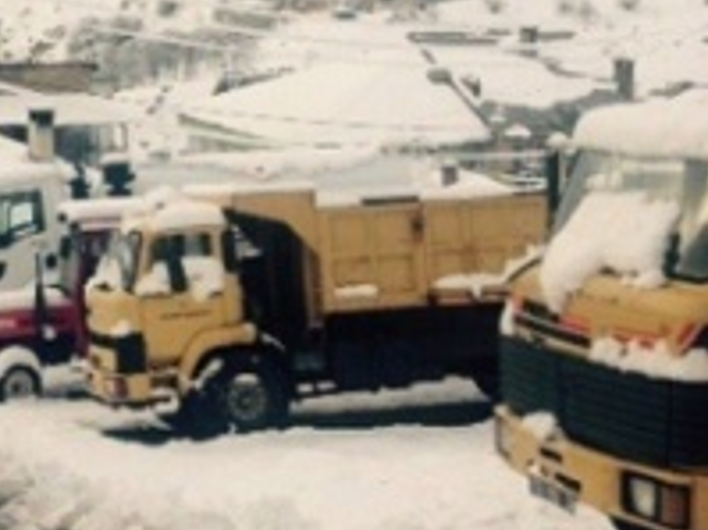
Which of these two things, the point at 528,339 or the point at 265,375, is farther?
the point at 265,375

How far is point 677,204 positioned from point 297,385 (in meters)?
10.0

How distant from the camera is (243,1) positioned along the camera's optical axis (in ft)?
251

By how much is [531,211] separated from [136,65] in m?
56.2

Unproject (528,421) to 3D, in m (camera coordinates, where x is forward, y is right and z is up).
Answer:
(13.61, 1.21, -1.10)

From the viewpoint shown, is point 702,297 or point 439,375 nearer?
point 702,297

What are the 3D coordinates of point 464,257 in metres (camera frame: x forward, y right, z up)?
(23.22, 1.32, 0.09)

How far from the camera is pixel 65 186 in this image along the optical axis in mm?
33138

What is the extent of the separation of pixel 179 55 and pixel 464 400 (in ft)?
180

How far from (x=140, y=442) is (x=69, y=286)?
471cm

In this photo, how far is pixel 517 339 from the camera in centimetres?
1391

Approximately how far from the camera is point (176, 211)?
72.7 feet

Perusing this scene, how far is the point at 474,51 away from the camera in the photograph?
60.6m

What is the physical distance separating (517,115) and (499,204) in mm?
30631

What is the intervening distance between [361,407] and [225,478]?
6.66m

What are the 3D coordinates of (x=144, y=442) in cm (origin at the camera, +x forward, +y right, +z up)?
(2136, -240, -204)

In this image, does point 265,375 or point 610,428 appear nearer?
point 610,428

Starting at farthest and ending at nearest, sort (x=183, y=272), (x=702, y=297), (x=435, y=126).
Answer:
(x=435, y=126), (x=183, y=272), (x=702, y=297)

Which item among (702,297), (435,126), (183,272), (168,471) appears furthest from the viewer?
(435,126)

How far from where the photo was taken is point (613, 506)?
12463 mm

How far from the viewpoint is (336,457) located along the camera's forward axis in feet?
61.6

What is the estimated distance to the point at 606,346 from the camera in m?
12.5

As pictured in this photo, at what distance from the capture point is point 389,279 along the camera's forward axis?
22742 millimetres
